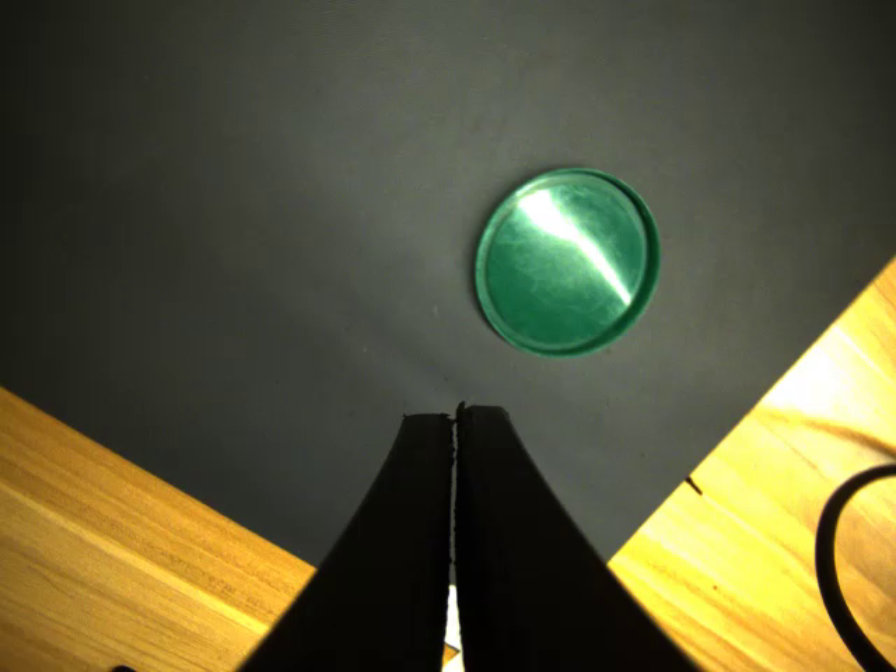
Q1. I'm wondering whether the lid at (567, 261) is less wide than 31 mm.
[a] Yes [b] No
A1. b

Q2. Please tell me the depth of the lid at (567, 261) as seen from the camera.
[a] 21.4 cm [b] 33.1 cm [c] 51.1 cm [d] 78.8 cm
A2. b

